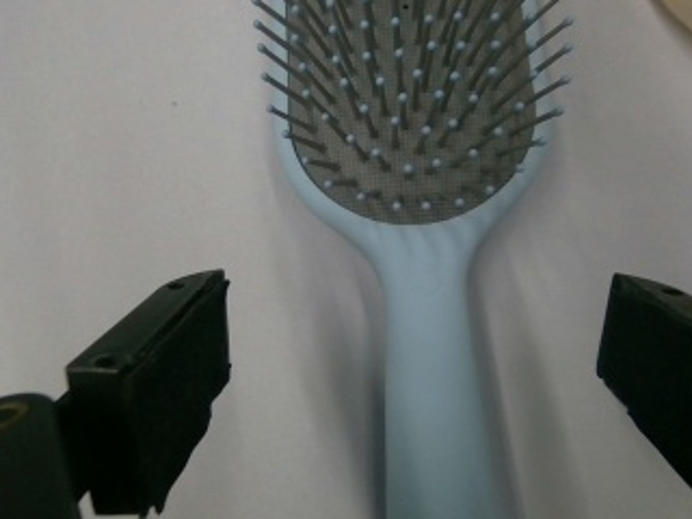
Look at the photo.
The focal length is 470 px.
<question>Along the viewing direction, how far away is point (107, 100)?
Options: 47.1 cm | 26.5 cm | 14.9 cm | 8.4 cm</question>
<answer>14.9 cm</answer>
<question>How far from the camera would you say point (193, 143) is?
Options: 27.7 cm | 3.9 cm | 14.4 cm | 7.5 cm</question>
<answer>14.4 cm</answer>
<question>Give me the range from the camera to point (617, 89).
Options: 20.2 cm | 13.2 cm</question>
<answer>13.2 cm</answer>
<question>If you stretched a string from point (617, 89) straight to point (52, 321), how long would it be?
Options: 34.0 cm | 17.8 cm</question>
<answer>17.8 cm</answer>
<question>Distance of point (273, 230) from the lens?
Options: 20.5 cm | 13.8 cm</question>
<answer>13.8 cm</answer>
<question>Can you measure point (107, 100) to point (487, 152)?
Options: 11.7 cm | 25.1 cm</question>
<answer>11.7 cm</answer>
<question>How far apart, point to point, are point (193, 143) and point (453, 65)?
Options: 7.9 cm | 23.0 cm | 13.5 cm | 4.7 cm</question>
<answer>7.9 cm</answer>
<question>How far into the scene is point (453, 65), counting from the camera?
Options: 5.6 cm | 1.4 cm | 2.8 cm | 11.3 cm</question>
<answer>11.3 cm</answer>
